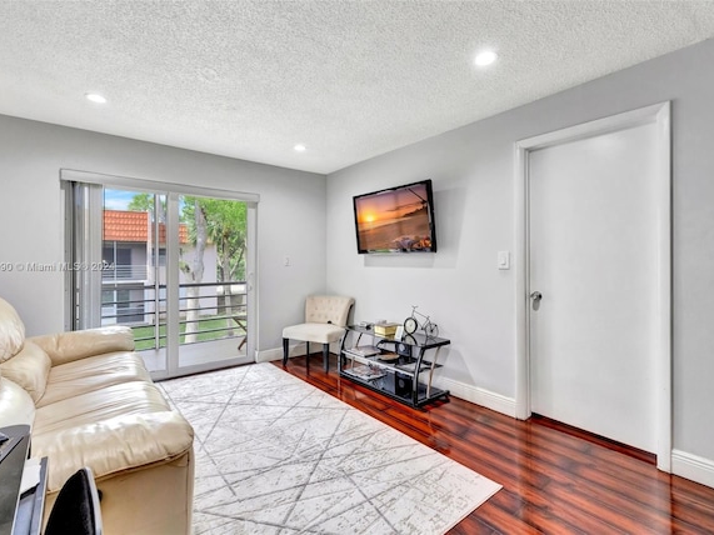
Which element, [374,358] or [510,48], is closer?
[510,48]

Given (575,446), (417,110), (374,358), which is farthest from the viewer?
(374,358)

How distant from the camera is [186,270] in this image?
3.79 m

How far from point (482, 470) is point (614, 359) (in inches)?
45.4

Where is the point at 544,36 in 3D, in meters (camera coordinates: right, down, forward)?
(0.97, -1.19, 1.85)

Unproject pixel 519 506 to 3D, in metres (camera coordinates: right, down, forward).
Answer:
(0.78, 1.15, 1.72)

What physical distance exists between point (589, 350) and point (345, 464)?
1787 millimetres

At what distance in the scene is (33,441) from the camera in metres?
1.11

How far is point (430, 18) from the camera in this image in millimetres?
1700

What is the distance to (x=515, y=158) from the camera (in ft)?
8.91

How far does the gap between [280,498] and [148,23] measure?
2.42 m

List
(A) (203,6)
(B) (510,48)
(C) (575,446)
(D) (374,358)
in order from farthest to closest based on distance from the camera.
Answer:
1. (D) (374,358)
2. (C) (575,446)
3. (B) (510,48)
4. (A) (203,6)

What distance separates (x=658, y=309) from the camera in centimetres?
212

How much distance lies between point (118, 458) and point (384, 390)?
7.61 ft

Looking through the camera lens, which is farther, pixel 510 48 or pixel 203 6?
pixel 510 48

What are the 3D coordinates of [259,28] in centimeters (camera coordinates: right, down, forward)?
(-48, -119, 176)

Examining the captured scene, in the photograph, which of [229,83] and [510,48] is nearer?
[510,48]

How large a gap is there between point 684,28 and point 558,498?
2.43 metres

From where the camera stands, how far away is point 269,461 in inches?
83.0

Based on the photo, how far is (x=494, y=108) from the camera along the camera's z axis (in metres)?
2.72

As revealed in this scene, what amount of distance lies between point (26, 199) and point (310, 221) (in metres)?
2.72

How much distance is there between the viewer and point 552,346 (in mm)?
2643

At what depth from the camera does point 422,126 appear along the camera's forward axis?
122 inches
